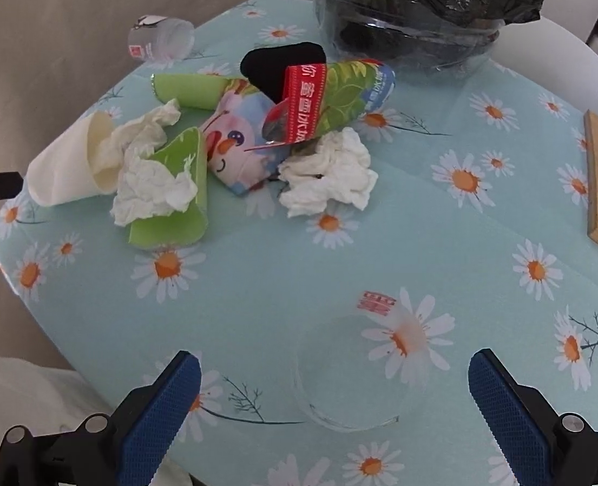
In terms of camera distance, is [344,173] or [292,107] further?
[344,173]

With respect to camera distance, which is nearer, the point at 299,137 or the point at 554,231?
the point at 299,137

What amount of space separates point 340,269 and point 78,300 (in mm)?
216

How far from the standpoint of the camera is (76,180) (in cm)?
23.8

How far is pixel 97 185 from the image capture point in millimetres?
243

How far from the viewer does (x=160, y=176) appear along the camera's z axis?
0.790 ft

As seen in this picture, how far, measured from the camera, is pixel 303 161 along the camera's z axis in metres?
0.239

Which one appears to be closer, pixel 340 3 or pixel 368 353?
pixel 368 353

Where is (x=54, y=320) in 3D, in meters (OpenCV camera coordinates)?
(-0.210, 0.061, 0.222)

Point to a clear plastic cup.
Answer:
[359,377]

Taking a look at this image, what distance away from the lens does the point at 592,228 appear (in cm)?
23.4

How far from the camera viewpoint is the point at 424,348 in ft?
0.673

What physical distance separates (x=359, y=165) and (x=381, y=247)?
6.3cm

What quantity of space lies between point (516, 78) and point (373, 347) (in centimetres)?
43.6

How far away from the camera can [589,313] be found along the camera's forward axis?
0.204 m

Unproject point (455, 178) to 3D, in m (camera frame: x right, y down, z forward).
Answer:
(0.139, -0.060, 0.271)

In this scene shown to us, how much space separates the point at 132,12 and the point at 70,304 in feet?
1.907

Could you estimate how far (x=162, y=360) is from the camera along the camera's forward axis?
0.680ft

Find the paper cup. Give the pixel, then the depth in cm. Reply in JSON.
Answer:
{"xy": [66, 166], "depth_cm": 23.8}
